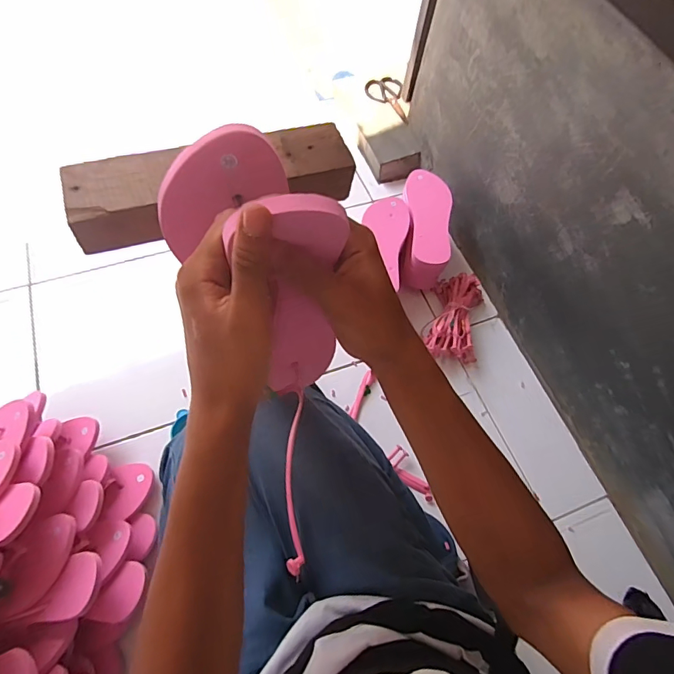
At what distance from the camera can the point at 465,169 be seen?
3.076ft

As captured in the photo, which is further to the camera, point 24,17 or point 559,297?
point 24,17

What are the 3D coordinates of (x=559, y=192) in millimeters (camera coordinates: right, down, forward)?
(365, -237, 719)

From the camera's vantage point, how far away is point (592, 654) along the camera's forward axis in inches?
10.87

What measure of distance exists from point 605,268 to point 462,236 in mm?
376

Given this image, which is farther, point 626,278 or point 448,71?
point 448,71

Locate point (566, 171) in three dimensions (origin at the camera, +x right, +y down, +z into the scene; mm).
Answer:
(365, -263, 694)

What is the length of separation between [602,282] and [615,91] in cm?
26.6

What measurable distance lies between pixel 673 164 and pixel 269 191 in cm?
52.8

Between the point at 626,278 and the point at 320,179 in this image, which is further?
the point at 626,278

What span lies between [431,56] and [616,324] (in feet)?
2.22

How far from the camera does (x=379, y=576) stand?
0.44 meters

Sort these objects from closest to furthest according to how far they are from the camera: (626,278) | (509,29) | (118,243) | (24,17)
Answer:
(118,243), (626,278), (509,29), (24,17)

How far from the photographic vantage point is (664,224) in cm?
57.3

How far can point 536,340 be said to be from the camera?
864mm

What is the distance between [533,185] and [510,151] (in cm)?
8.4

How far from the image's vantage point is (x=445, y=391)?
1.081ft

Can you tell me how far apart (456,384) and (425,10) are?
804 mm

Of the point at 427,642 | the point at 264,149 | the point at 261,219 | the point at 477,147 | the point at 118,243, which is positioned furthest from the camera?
the point at 477,147

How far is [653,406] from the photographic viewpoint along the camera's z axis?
0.66m

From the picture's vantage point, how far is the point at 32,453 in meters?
0.59

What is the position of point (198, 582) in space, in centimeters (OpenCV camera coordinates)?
(-8.7, 15.3, 27.3)

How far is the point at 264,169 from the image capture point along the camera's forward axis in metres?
0.30
